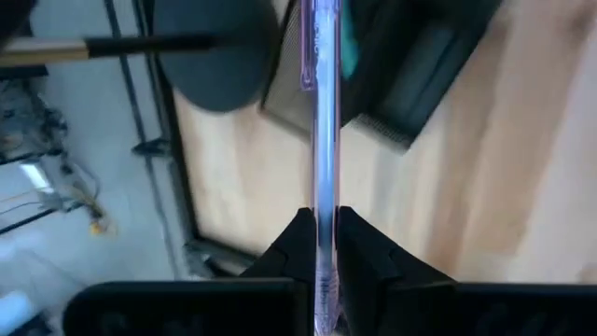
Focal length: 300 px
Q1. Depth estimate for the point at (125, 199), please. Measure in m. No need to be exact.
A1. approx. 2.29 metres

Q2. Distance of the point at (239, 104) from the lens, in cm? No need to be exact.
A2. approx. 31 centimetres

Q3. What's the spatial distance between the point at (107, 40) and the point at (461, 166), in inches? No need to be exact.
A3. approx. 12 inches

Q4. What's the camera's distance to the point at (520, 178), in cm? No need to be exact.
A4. approx. 24 centimetres

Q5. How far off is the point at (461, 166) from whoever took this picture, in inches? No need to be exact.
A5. approx. 10 inches

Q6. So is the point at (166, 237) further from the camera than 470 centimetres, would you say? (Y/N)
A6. N

